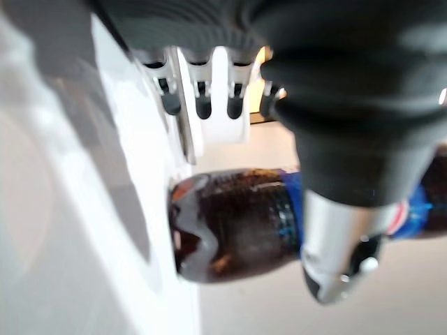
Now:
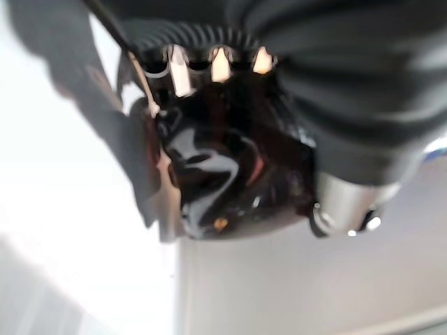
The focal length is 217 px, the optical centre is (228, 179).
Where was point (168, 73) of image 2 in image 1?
on the gripper
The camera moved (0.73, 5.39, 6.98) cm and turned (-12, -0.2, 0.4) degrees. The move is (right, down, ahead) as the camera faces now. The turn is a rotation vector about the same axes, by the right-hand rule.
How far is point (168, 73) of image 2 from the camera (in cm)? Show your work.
Match in image 1: it moves with the camera, so can't triangulate
Estimated depth ≈ 11.5 cm
